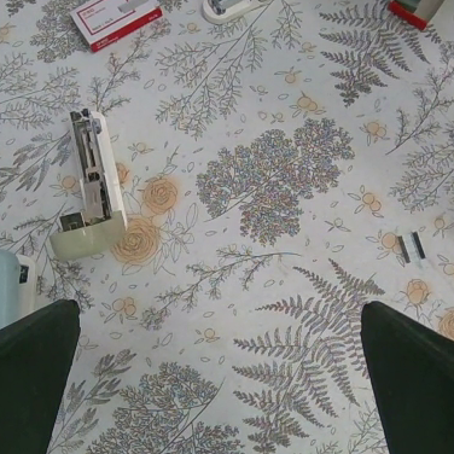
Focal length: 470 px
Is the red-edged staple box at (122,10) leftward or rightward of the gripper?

left

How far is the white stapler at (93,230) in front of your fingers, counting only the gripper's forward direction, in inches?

4.4

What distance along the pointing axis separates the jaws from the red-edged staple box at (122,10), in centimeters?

32.4

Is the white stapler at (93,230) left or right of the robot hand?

left

